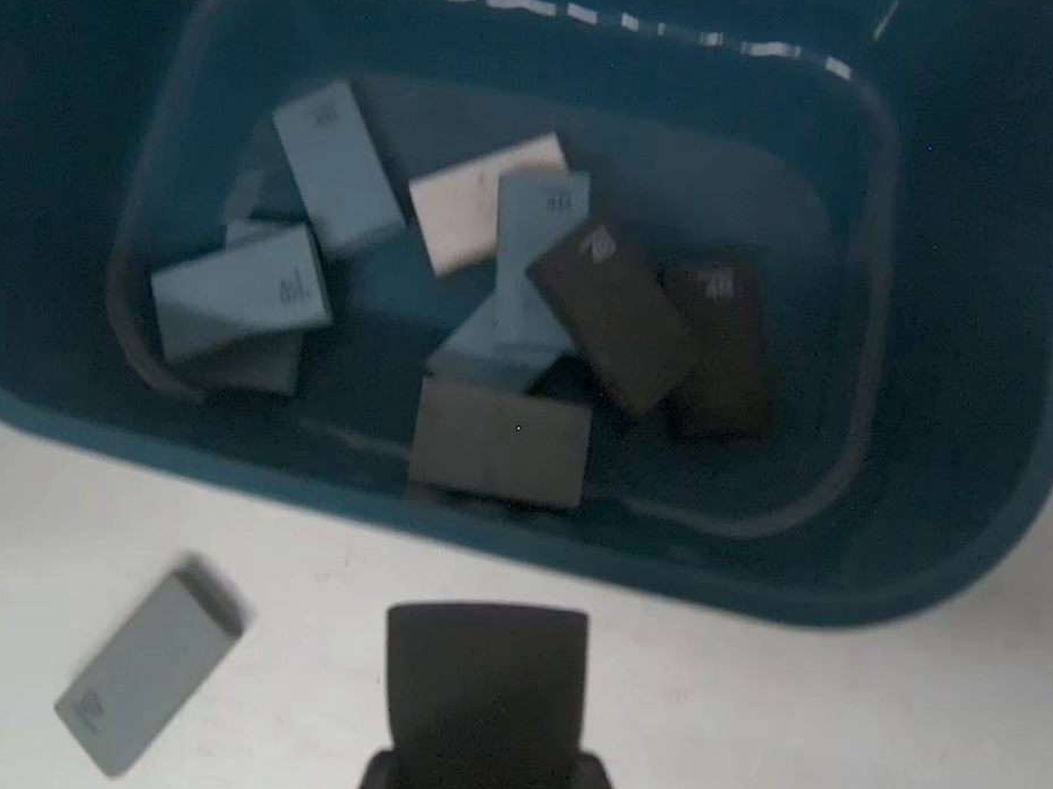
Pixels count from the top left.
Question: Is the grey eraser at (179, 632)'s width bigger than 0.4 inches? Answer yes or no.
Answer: Yes.

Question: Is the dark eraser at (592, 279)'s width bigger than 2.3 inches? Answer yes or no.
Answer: No.

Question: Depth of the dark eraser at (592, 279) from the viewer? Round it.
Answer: 7 inches.

